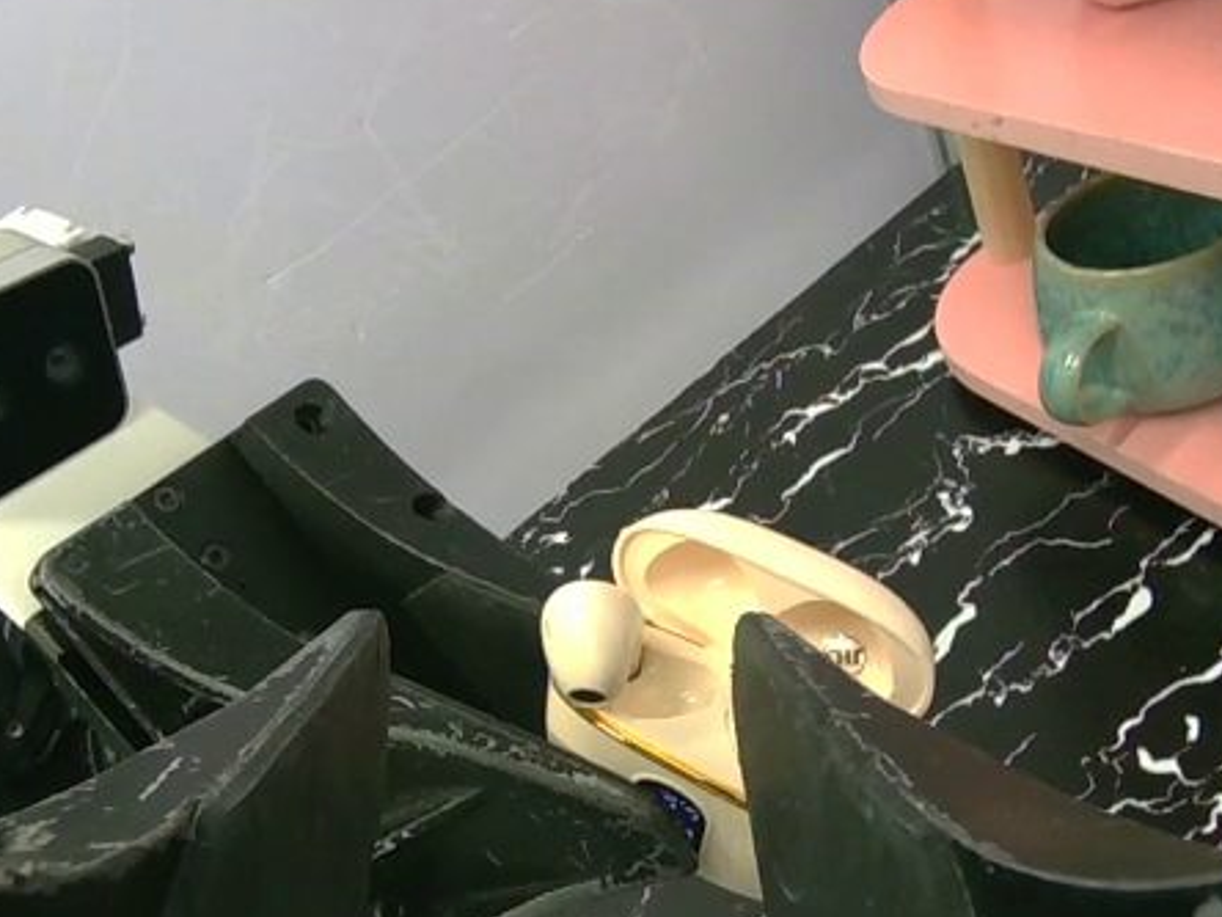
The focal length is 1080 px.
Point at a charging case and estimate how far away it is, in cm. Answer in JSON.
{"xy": [697, 568], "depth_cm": 16.8}
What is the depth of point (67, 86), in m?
0.545
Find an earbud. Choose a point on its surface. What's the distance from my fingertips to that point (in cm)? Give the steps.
Where the fingertips would meet: pixel (551, 639), depth ≈ 14.9 cm
Earbud: pixel (593, 623), depth ≈ 15.8 cm
Forward = object depth - fingertip depth = 15.8 - 14.9 = 0.9 cm
Right of the fingertips ≈ 0.6 cm
Down from the fingertips ≈ -0.1 cm
Distance = sqrt(forward^2 + right^2 + down^2) = sqrt(0.9^2 + 0.6^2 + (-0.1)^2) = 1.1 cm
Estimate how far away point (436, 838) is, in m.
0.183
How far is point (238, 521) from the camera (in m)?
0.219
